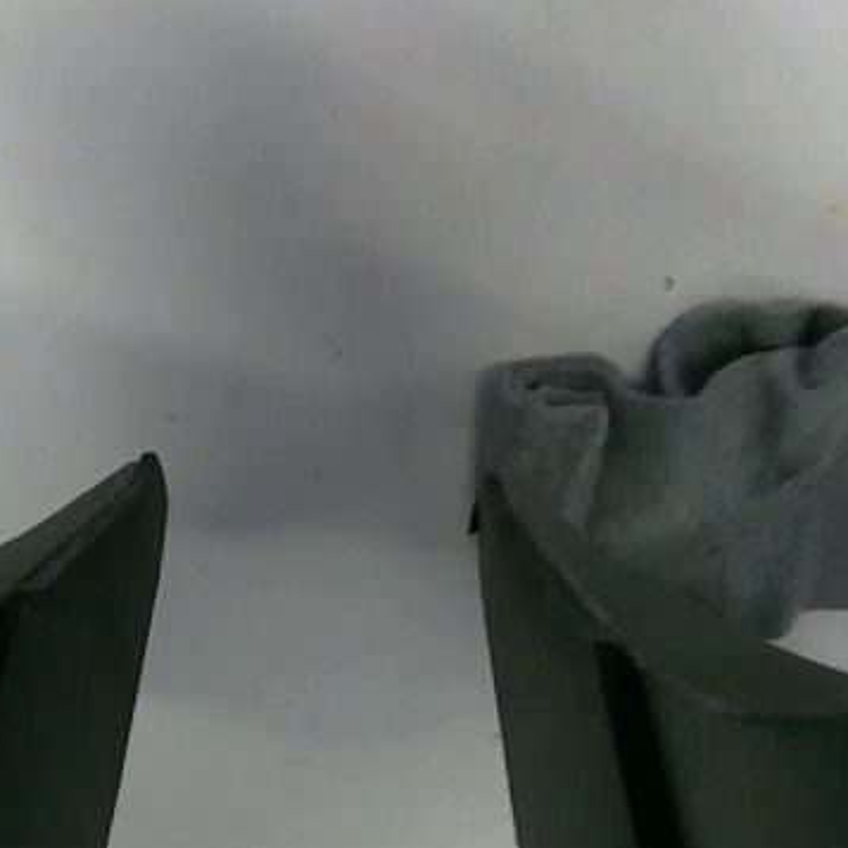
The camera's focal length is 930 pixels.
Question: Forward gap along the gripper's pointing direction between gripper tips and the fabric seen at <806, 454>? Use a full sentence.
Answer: Measured along the approach axis, the fingertips are short of the fabric seen at <806, 454> by 51mm.

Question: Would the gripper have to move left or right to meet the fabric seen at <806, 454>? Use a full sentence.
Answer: From the hand's current position, the fabric seen at <806, 454> is to the right.

